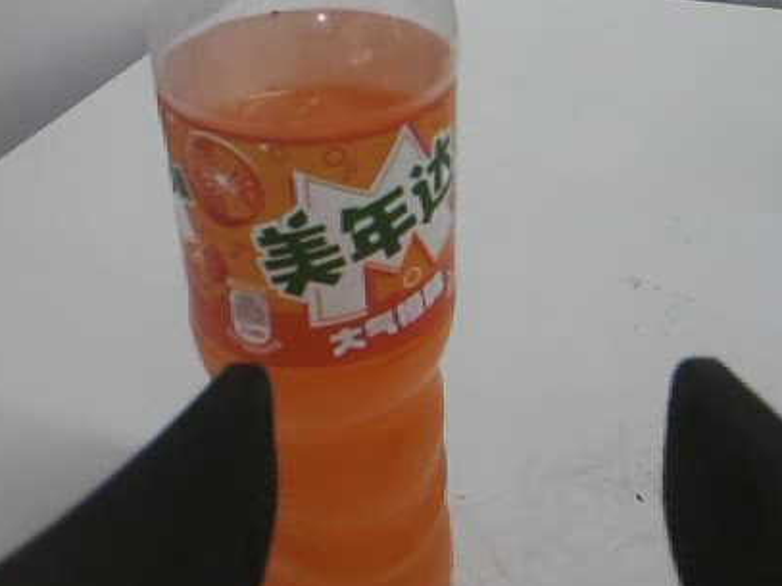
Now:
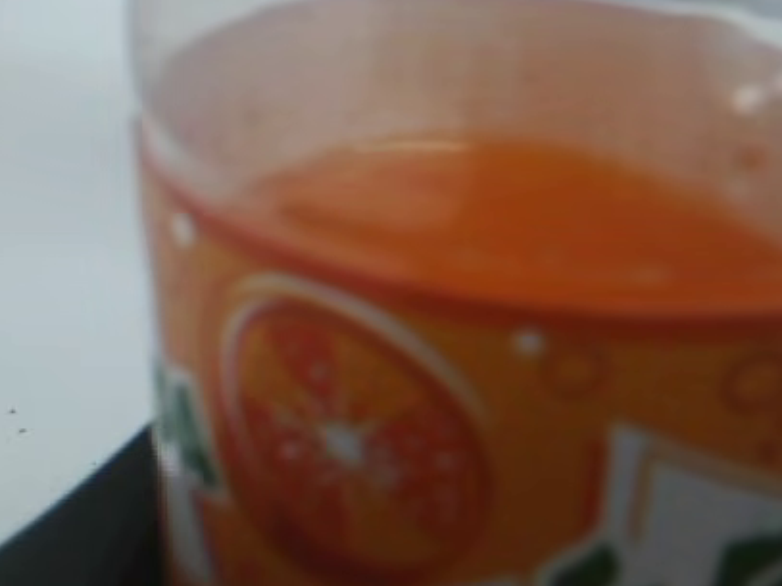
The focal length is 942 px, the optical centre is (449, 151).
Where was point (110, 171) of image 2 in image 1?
hidden
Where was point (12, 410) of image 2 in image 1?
hidden
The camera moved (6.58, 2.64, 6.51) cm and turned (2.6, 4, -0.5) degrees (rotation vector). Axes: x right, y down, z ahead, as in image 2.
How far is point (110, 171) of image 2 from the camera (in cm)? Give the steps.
Same point in image 1: hidden, so can't triangulate
Depth by eye: about 37.7 cm
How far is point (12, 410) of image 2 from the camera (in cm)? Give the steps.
Same point in image 1: hidden, so can't triangulate
Depth by eye: about 25.9 cm
